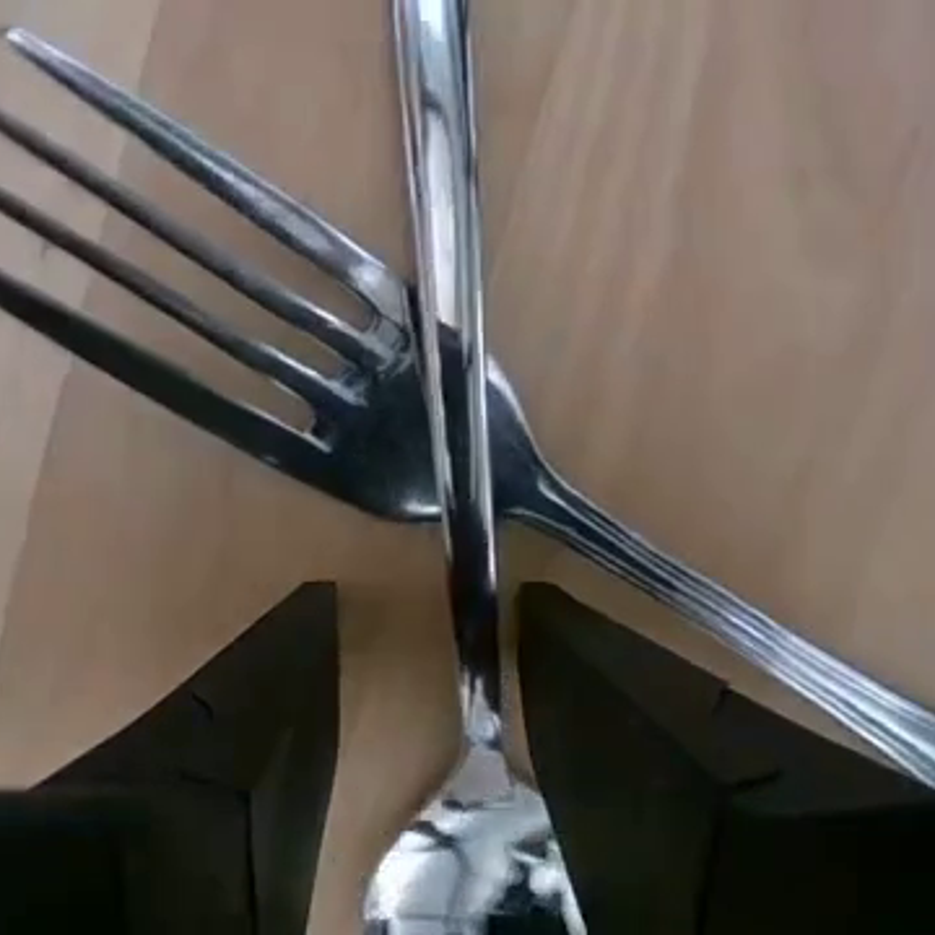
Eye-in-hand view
Fingertips to the fork seen at 380,448: how far? A rough figure will do. Tell me briefly. About 27 millimeters straight-line.
Fingertips to the spoon seen at 442,445: how far? A rough figure will do. Tell me briefly. About 26 millimeters straight-line.
